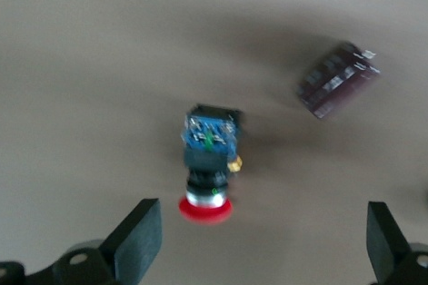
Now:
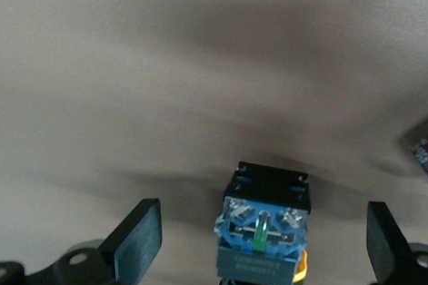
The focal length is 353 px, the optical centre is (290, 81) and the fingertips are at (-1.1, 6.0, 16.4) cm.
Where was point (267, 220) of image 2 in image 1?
[212, 131]
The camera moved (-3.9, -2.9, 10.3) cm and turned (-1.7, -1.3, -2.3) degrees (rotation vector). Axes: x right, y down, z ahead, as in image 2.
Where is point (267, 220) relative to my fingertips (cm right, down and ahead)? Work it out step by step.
Same point in image 1: (212, 131)
Lens distortion: small
With the camera's turn undone = (212, 131) rotated by (1.7, 1.3, 2.3) degrees = (219, 117)
Parallax in y = 117 - 220 = -103 px
Pixels from centre = 117 - 81 = 36 px
Depth = (focal length * move down - pixels from centre * move ahead) / parallax = (353 * (-2.9) - 36 * 10.3) / (-103) = (-1023.7 - 370.8) / (-103) = -1394.5 / (-103) = 13.5 cm
Right of the camera = (x - centre x) * depth / focal length = (267 - 290) * 13.5 / 353 = -0.9 cm
Down from the camera = (y - centre y) * depth / focal length = (220 - 81) * 13.5 / 353 = 5.3 cm
From the fingertips = (right, down, depth) - fingertips = (-0.9, 5.3, 13.5) - (-1.1, 6.0, 16.4) = (0.2, -0.7, -2.9) cm
If I closed now, would that point be between the fingertips? maybe
